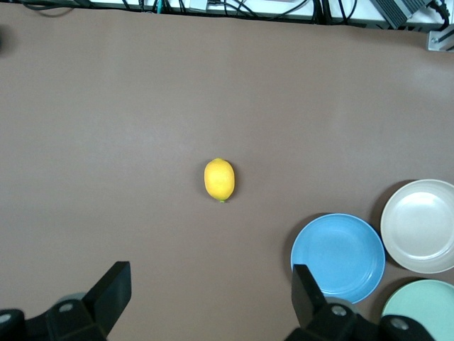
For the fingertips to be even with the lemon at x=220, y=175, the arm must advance 40 cm.
